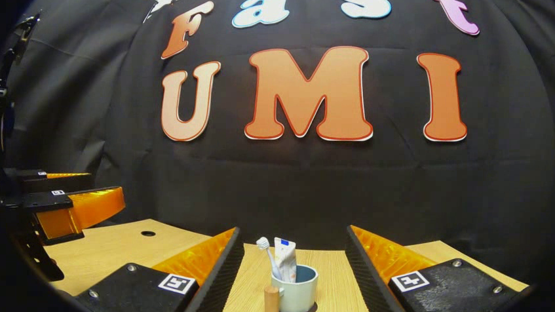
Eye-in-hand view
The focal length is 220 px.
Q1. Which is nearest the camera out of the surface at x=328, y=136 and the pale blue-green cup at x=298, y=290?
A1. the pale blue-green cup at x=298, y=290

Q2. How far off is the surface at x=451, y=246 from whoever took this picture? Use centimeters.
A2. 42.6cm

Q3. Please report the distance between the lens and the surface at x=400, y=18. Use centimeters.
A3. 44.9cm

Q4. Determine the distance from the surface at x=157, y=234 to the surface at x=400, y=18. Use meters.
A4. 1.194m

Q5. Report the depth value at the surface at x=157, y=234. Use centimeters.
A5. 62.1cm

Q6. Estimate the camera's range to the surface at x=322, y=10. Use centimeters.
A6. 54.3cm

